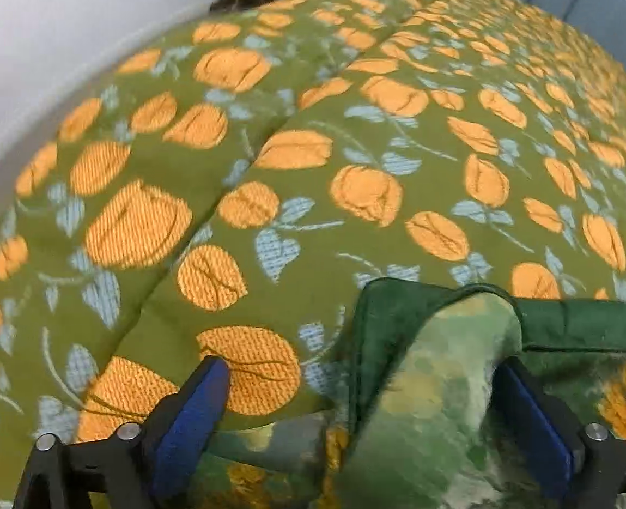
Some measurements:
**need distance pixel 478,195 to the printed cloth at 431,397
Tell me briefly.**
approx 12.8 cm

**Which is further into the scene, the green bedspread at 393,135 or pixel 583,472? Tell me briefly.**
Looks like the green bedspread at 393,135.

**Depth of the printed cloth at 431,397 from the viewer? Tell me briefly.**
Estimated at 8.5 cm.

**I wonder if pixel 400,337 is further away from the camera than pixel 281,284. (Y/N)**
N

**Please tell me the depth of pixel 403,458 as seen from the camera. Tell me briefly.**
Looks like 7.8 cm.

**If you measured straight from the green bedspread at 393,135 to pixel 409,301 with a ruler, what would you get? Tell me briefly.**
11.2 cm

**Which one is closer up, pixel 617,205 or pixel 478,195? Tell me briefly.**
Looks like pixel 478,195.

